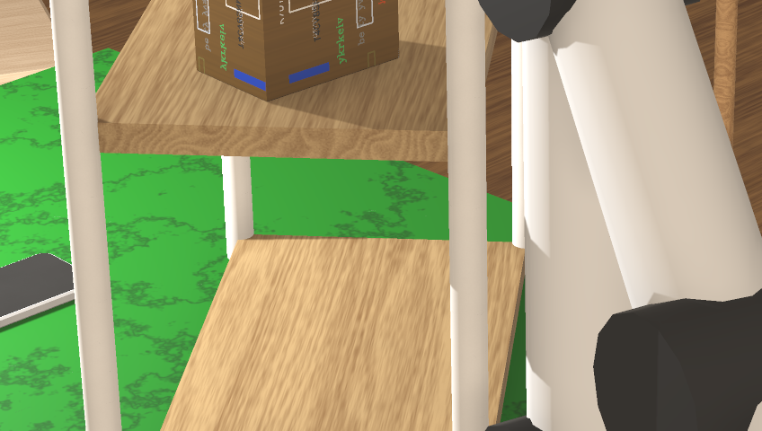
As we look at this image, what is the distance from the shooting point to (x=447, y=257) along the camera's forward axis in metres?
1.87

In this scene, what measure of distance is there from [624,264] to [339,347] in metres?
0.56

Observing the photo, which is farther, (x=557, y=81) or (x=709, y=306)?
(x=557, y=81)

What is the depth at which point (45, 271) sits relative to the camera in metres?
1.89

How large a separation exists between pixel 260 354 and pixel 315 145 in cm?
37.0

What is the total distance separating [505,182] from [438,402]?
1.89 m

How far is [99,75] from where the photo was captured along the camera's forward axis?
226.4 centimetres

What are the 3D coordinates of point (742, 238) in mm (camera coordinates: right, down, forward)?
(168, 11, 1195)

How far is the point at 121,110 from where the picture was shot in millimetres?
1425

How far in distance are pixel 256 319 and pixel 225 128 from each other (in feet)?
1.33

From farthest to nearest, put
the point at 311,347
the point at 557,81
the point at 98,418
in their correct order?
1. the point at 311,347
2. the point at 98,418
3. the point at 557,81

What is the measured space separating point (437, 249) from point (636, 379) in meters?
0.71

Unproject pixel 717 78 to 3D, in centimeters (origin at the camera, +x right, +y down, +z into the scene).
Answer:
(44.2, -18.0, 338.3)

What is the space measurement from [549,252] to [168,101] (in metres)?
0.25

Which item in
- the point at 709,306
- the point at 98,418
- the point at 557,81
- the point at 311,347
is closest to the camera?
the point at 709,306

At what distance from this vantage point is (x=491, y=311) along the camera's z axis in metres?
1.79

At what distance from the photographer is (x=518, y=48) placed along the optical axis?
5.963ft

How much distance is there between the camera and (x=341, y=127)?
1.40 metres

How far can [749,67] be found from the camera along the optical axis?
3.92 metres

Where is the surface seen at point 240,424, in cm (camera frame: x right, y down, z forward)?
(-9.0, 13.4, 165.5)

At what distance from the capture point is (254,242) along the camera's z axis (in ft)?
6.24
